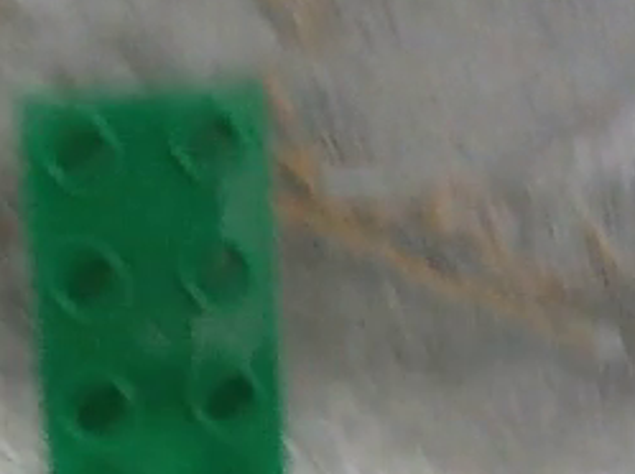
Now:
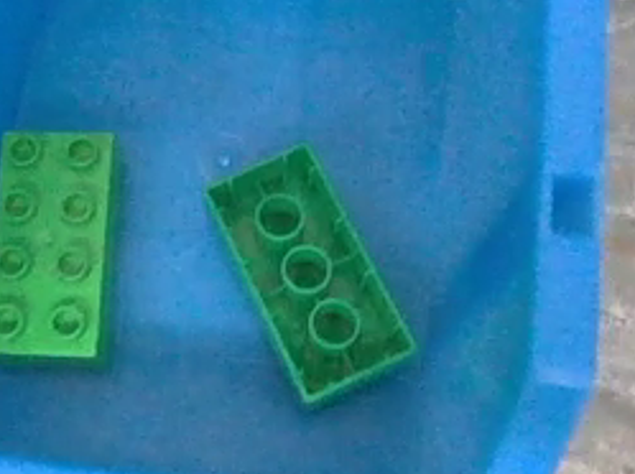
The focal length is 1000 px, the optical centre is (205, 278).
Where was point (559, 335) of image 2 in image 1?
out of view
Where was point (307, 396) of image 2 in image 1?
out of view
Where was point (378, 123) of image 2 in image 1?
out of view
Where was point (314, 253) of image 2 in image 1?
out of view
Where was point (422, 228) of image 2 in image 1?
out of view
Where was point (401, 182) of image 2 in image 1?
out of view
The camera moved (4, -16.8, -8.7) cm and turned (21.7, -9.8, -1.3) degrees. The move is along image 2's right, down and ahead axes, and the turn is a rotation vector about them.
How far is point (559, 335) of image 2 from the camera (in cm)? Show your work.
In image 1: out of view, so can't triangulate
Estimated depth ≈ 16.4 cm
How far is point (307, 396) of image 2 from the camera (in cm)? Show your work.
In image 1: out of view, so can't triangulate
Estimated depth ≈ 24.7 cm
